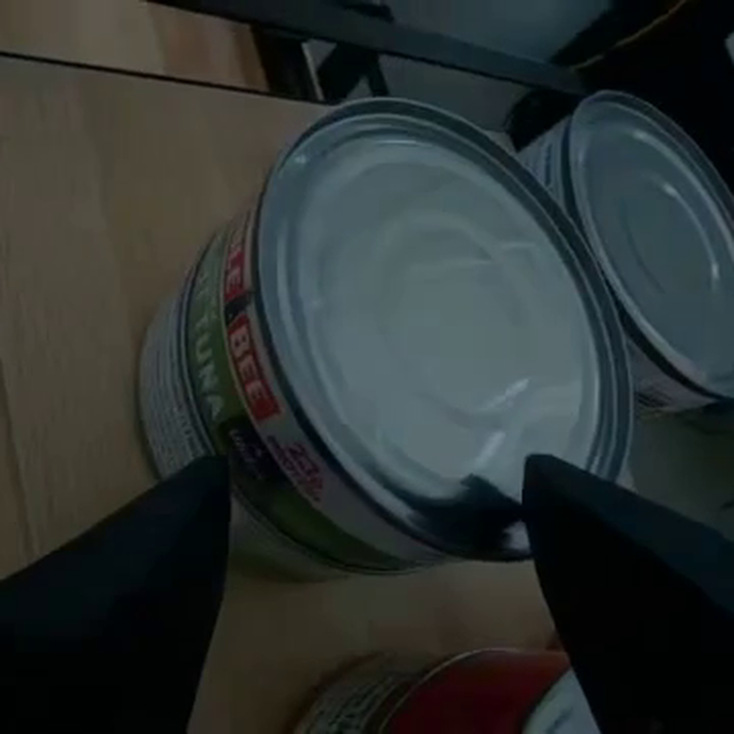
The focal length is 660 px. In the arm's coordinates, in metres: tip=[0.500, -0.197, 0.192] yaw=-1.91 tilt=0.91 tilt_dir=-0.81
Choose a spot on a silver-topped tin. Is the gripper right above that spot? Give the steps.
Silver-topped tin: pixel (416, 335)
Going straight down, the gripper lands at: (379, 483)
Offset right in the picture ≈ 0.004 m
Offset up in the picture ≈ 0.025 m
Picture right, in the arm's axes = (cos(yaw), sin(yaw)) = (cos(-1.91), sin(-1.91)) = (-0.333, -0.943)
Picture up, in the arm's axes = (-sin(yaw), cos(yaw)) = (0.943, -0.333)
Move = offset right × picture right + offset up × picture up = 0.004 × (-0.333, -0.943) + 0.025 × (0.943, -0.333) = (0.022, -0.012) m
Goal = tip + move = (0.500, -0.197) + (0.022, -0.012) = (0.522, -0.209) m
Distance to move = √(0.022² + (-0.012)²) = 0.025 m
Lined up (within 0.02 m)? 0.025 ≥ 0.02, so no
